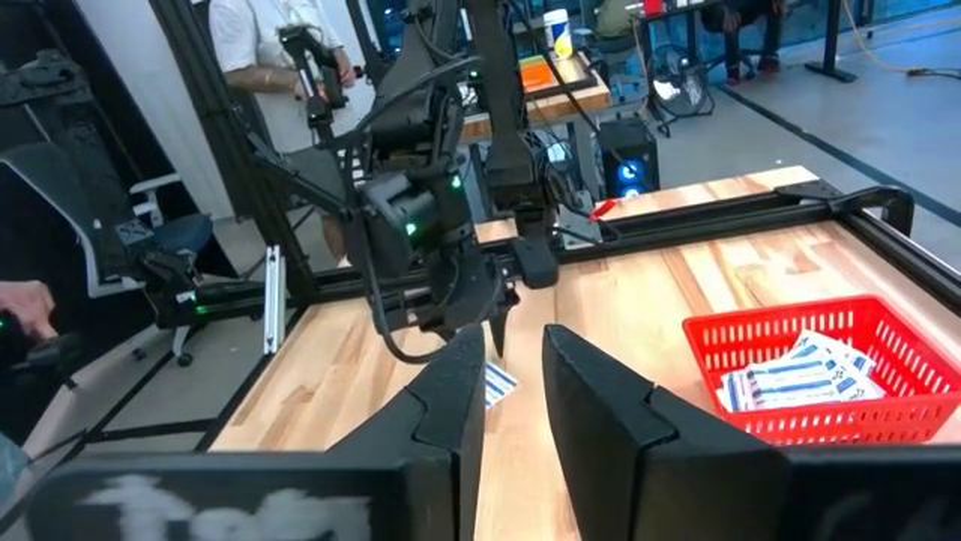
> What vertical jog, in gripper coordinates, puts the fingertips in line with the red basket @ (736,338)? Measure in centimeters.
15.0 centimetres down
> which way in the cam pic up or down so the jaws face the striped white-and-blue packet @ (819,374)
down
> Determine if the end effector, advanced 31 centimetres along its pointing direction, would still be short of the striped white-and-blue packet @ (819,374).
no
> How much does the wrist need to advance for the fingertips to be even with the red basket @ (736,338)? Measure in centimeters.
27.5 centimetres
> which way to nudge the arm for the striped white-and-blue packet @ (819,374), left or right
right
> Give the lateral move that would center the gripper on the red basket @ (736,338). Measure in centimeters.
21.3 centimetres to the right
